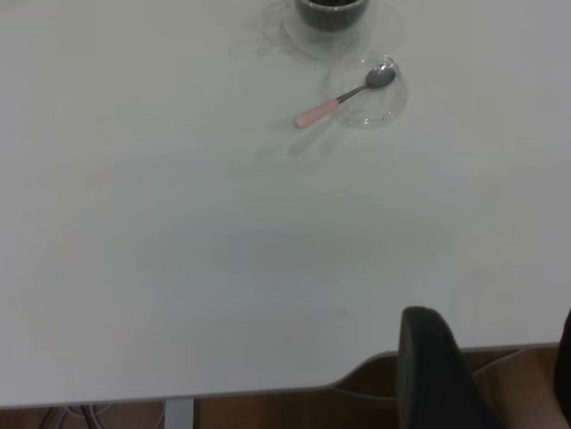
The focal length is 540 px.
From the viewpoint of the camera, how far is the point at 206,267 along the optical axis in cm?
49.1

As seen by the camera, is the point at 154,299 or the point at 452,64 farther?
the point at 452,64

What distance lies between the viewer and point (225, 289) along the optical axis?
0.483 m

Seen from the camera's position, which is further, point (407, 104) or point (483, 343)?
point (407, 104)

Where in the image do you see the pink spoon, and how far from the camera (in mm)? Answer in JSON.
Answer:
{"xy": [343, 100], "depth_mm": 563}

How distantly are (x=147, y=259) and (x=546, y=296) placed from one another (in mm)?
353

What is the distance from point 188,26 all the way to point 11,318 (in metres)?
0.352

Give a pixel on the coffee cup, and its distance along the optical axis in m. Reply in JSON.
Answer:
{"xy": [332, 18], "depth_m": 0.543}

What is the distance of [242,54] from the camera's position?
23.36 inches

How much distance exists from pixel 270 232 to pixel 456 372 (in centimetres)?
41.3

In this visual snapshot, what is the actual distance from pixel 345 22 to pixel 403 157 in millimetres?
149

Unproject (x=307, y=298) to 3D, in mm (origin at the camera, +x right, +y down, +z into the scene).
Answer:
(14, 68, 479)

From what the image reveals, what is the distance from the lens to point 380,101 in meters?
0.564

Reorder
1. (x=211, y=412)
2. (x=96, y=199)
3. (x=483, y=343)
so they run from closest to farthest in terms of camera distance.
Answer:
1. (x=483, y=343)
2. (x=96, y=199)
3. (x=211, y=412)

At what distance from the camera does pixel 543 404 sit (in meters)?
1.140

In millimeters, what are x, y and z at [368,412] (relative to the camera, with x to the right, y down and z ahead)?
(155, 389, 1116)

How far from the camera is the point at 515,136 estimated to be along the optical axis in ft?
1.789

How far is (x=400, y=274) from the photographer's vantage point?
48.7cm

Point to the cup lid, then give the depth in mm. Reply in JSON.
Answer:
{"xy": [379, 109], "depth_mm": 560}

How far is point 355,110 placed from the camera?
56.0 centimetres
